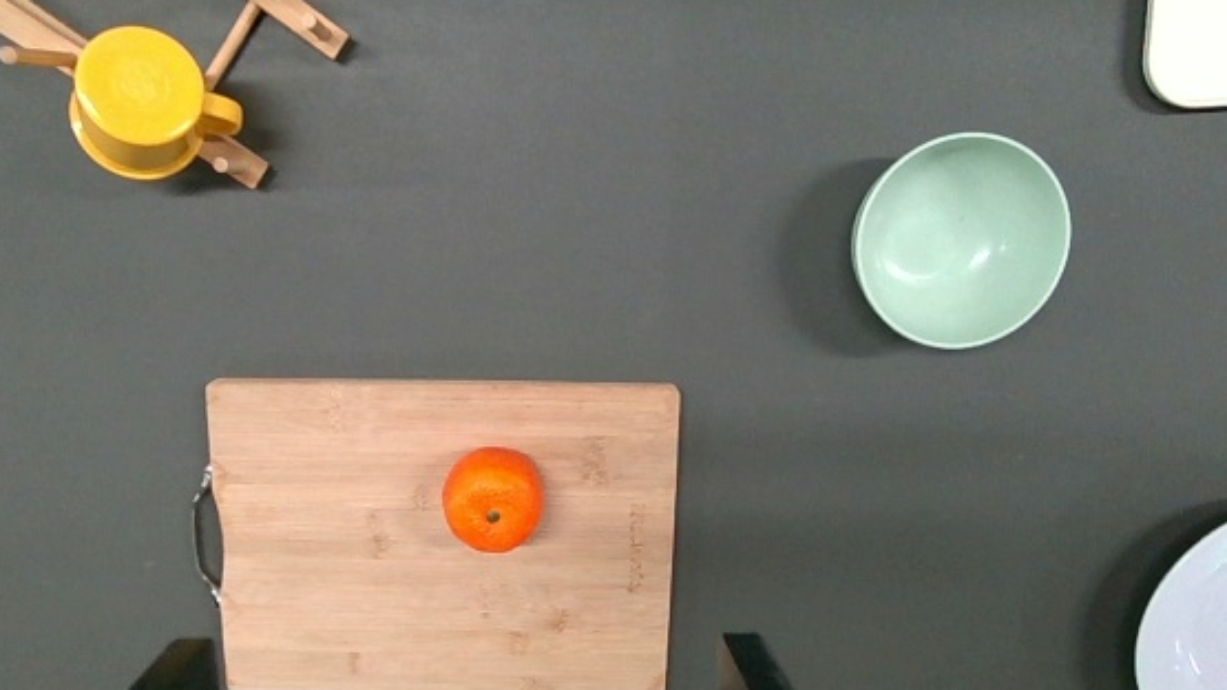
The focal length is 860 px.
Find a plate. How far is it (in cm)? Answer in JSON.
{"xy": [1188, 655], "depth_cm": 63.2}
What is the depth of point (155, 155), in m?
0.50
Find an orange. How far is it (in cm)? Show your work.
Position in the image: (494, 498)
Edges: (494, 447), (494, 551)
Apparent size = 551 − 447 = 104 px
Physical size ≈ 6.9 cm
Distance = focal length × physical size ÷ apparent size = 860 × 6.9 ÷ 104 = 57.1 cm
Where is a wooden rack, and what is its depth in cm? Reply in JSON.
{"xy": [14, 12], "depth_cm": 51.0}
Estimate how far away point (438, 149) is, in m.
0.58
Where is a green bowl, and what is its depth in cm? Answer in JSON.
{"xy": [965, 239], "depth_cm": 57.5}
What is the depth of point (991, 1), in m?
0.56
